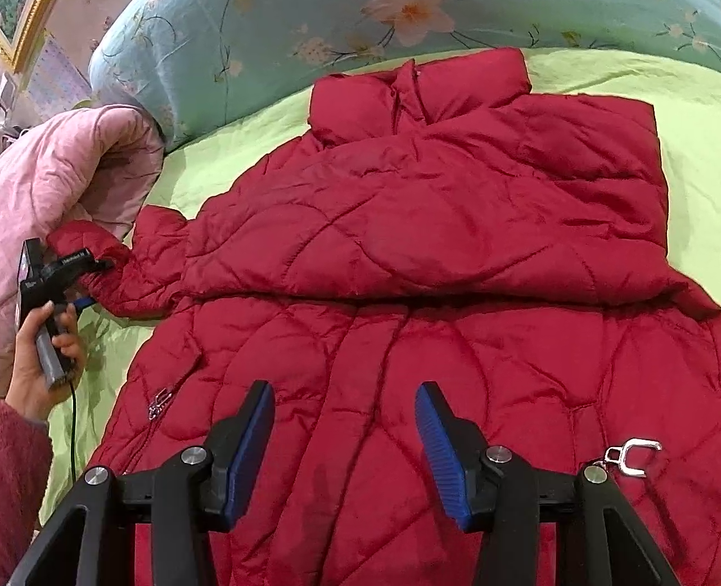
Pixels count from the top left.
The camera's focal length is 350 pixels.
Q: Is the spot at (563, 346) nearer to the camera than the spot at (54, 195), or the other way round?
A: the spot at (563, 346)
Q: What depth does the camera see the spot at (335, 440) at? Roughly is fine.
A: ~17 cm
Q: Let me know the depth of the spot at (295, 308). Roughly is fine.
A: ~24 cm
